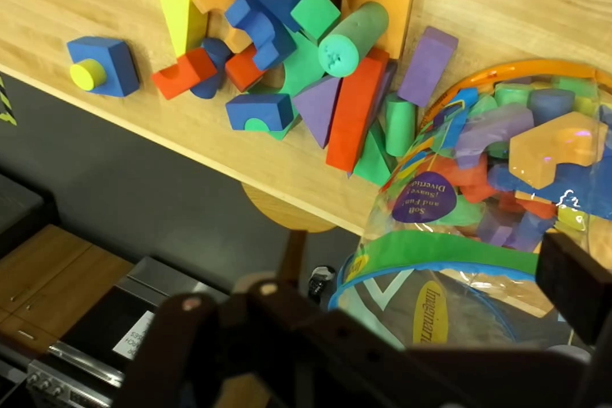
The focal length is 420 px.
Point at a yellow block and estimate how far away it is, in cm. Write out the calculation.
Location: (88, 74)
Opposite edges: (73, 81), (103, 68)
Apparent span = sqrt((103 - 73)^2 + (81 - 68)^2) = 33 px
Actual span ≈ 4.8 cm
Distance from the camera = focal length * actual span / apparent span = 420 * 4.8 / 33 = 61.1 cm
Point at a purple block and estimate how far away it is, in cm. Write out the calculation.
Location: (437, 44)
Opposite edges: (411, 59), (442, 74)
Apparent span = sqrt((442 - 411)^2 + (74 - 59)^2) = 34 px
Actual span ≈ 3.8 cm
Distance from the camera = focal length * actual span / apparent span = 420 * 3.8 / 34 = 46.9 cm
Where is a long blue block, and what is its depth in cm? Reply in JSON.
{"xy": [106, 50], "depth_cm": 60.0}
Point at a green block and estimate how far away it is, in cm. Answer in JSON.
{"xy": [315, 12], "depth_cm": 42.1}
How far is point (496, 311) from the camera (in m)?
0.664
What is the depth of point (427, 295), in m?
0.643
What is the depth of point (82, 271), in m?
2.699
